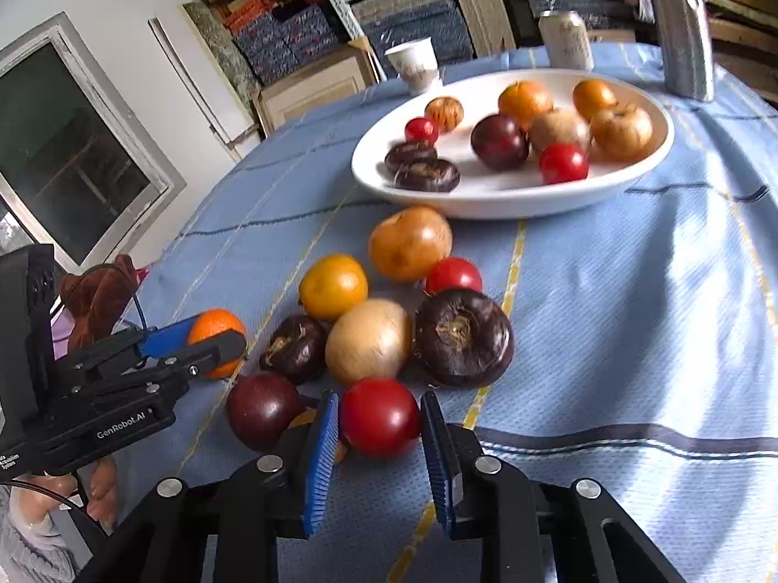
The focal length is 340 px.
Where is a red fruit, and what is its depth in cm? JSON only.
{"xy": [379, 415], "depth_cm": 11.4}
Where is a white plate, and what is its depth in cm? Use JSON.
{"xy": [483, 195], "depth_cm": 15.2}
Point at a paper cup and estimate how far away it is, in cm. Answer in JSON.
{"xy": [413, 59], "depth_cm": 38.2}
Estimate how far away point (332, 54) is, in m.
1.070
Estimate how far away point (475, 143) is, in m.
0.202
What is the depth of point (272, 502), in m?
0.068
